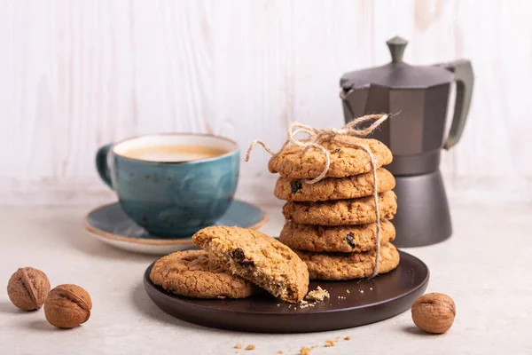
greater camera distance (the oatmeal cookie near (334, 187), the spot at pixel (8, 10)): The spot at pixel (8, 10)
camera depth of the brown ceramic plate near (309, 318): 927mm
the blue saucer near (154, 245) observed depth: 1096mm
